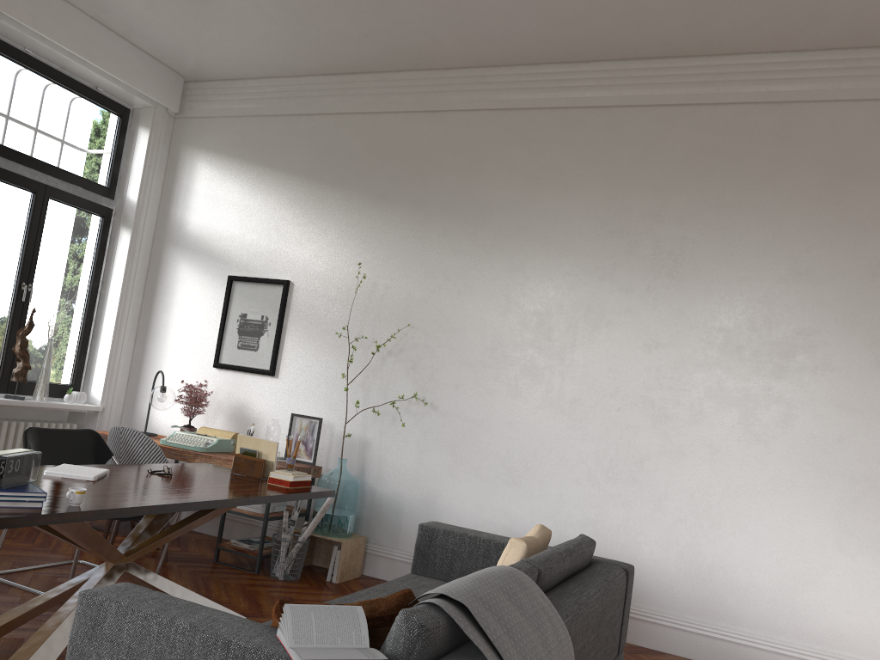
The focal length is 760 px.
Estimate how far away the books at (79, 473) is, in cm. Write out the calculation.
Opposite edges: (45, 469), (107, 475)
Actual span ~ 30.8 cm
Apparent span = sqrt((107 - 45)**2 + (475 - 469)**2) = 62 px
Distance = focal length * actual span / apparent span = 760 * 30.8 / 62 = 377.5 cm
